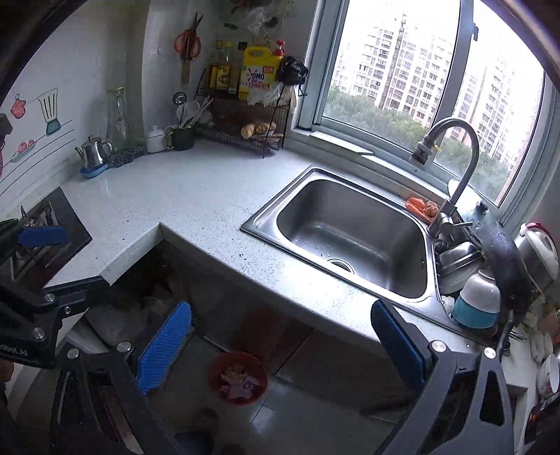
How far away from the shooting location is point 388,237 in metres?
0.633

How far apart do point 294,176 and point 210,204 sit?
25.6cm

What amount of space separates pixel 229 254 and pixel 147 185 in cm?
32.4

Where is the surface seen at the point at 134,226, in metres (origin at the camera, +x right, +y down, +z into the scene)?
(-0.297, -0.022, 0.357)

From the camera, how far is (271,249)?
0.377 metres

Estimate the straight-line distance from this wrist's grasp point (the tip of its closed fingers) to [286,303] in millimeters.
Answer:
196

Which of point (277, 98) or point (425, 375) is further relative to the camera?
point (277, 98)

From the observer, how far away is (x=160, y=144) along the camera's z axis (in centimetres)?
57.5

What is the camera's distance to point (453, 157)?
568 millimetres

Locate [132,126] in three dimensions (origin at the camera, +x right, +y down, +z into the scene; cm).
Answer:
(-52.9, -38.9, 53.9)

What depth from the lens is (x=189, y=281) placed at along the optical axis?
49.6 cm

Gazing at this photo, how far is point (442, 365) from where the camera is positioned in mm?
52

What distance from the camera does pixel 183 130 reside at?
571 mm

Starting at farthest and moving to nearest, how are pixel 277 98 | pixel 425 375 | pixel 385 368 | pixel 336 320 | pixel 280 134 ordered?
pixel 280 134 → pixel 277 98 → pixel 385 368 → pixel 336 320 → pixel 425 375

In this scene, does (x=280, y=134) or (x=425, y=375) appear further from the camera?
(x=280, y=134)

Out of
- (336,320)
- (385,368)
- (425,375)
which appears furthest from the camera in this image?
(385,368)

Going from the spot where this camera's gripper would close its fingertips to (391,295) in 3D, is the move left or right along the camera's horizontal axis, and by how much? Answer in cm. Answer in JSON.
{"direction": "right", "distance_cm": 19.5}

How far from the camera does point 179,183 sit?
481 mm

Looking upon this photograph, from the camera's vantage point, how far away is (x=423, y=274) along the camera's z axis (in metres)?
0.419

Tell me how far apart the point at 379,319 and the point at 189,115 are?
0.749 metres

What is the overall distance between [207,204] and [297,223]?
302 millimetres

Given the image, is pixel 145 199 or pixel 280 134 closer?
pixel 145 199

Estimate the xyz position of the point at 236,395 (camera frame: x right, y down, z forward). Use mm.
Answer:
(-174, 603, 637)

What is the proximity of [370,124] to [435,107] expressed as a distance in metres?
0.266

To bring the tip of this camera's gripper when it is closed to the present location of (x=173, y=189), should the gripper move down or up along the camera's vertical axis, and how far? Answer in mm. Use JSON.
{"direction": "up", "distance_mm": 150}

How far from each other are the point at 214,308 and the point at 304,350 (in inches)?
10.43

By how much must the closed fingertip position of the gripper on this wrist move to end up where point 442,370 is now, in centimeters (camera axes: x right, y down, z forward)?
(5.8, 1.2, -7.9)
